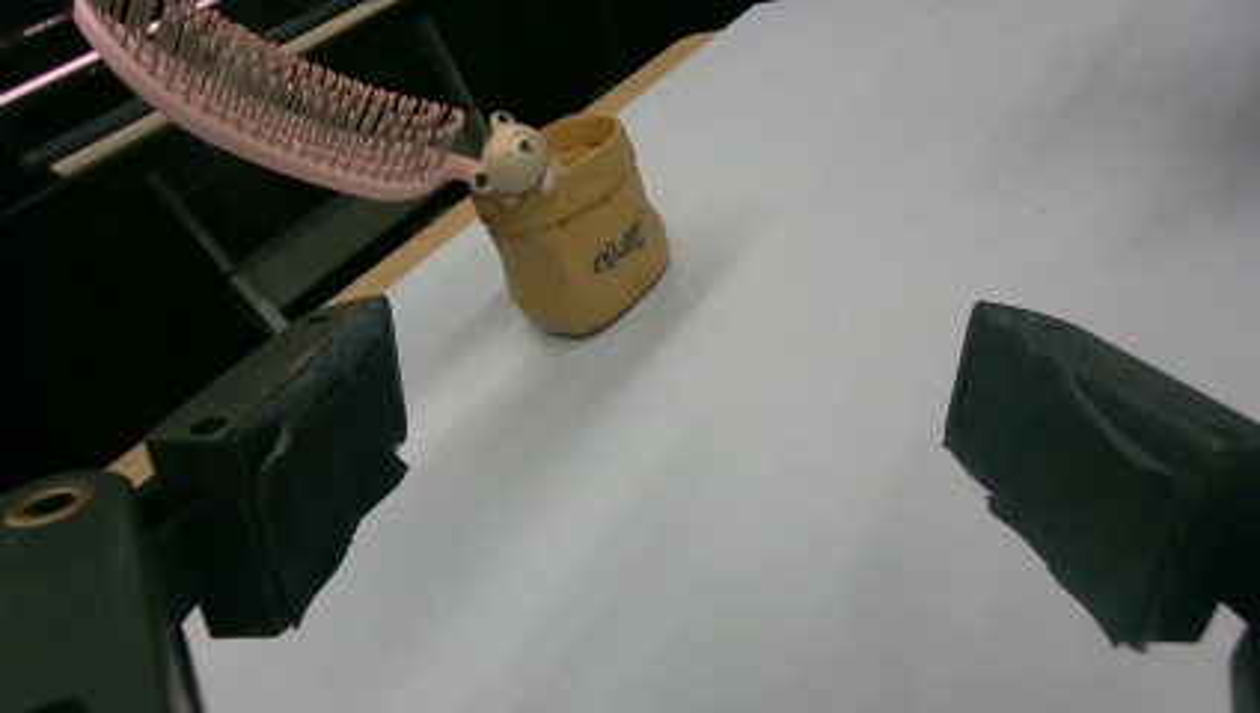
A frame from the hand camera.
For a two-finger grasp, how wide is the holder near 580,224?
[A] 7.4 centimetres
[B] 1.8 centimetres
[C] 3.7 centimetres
A

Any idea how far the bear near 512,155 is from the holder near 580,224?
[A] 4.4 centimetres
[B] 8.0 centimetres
A

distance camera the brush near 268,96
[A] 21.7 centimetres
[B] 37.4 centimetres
A

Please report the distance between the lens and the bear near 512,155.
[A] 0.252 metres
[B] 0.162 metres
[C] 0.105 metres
A

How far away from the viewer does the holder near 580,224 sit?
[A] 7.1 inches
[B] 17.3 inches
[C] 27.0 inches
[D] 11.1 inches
D

